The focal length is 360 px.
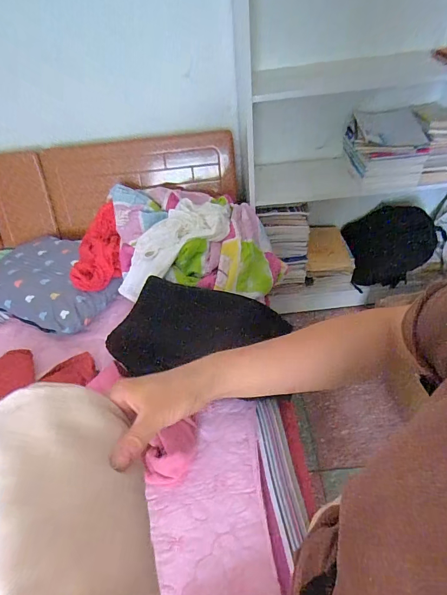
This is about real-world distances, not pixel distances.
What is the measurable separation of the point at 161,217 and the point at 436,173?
100.7 cm

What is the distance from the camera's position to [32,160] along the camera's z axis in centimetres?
140.7

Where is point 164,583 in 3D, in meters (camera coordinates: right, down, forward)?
(-0.112, 0.546, 0.687)

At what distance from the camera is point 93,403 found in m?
0.32

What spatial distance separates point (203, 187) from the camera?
1.58 metres

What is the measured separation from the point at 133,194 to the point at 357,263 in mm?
1003

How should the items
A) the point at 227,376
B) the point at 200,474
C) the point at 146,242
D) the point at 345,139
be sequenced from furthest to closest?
the point at 345,139
the point at 146,242
the point at 200,474
the point at 227,376

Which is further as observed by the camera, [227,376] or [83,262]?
[83,262]

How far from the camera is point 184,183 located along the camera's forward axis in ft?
5.02

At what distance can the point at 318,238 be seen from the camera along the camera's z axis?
152.6 centimetres

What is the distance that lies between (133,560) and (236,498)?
58.3cm

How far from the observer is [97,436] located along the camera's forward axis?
300 millimetres

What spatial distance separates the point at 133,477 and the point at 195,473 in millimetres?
578

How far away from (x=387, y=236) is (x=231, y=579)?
4.834 feet

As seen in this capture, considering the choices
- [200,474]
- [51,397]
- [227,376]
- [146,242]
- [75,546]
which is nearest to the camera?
[75,546]

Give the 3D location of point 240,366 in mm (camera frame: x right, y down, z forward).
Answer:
(17, 70, 368)

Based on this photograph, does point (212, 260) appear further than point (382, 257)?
No

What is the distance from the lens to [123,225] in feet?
4.17

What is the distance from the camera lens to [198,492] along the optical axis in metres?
0.79

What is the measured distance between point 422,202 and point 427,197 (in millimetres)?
49

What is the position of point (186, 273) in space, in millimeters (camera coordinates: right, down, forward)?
(-116, -77, 1145)

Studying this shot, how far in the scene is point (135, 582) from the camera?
0.24m
